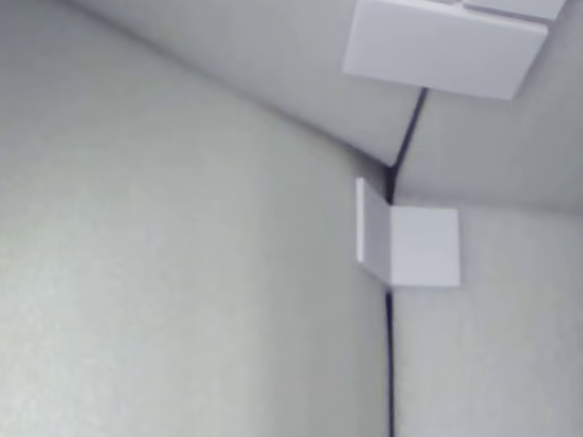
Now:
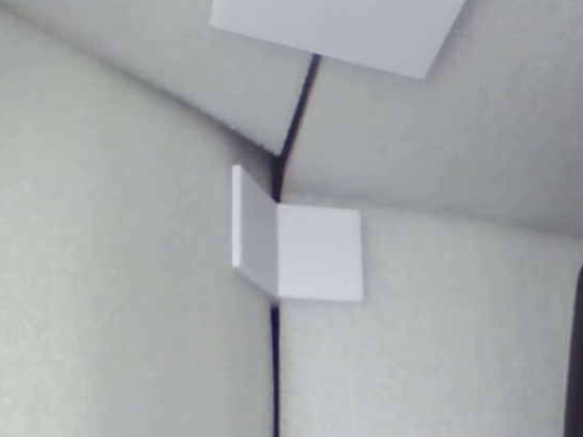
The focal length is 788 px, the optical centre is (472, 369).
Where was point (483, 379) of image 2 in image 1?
[562, 351]
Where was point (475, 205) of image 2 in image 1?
[555, 201]
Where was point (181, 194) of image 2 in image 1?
[318, 204]
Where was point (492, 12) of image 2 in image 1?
[564, 52]
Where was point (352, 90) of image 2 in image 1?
[454, 114]
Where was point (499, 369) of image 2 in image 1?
[577, 343]
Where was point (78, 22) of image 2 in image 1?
[244, 77]
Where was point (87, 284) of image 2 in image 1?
[254, 278]
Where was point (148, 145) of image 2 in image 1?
[293, 167]
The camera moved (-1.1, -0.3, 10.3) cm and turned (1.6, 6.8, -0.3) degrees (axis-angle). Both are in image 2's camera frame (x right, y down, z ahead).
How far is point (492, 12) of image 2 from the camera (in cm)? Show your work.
In image 1: (564, 52)
Lens distortion: small
Corrected for the turn = (564, 52) rotated by (-1.6, -6.8, 0.3) degrees = (471, 80)
Shift in y = 80 - 12 = 68 px
Pixels from centre = 80 - 369 = -289 px
Depth = (focal length * move down - pixels from centre * move ahead) / shift = (788 * (-0.3) - (-289) * 10.3) / 68 = (-236.4 - (-2976.7)) / 68 = 2740.3 / 68 = 40.3 cm
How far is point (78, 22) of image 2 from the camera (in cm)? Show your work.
In image 1: (244, 77)
Lens distortion: small
Corrected for the turn = (244, 77) rotated by (-1.6, -6.8, 0.3) degrees = (143, 88)
Shift in y = 88 - 22 = 66 px
Pixels from centre = 88 - 369 = -281 px
Depth = (focal length * move down - pixels from centre * move ahead) / shift = (788 * (-0.3) - (-281) * 10.3) / 66 = (-236.4 - (-2894.3)) / 66 = 2657.9 / 66 = 40.3 cm
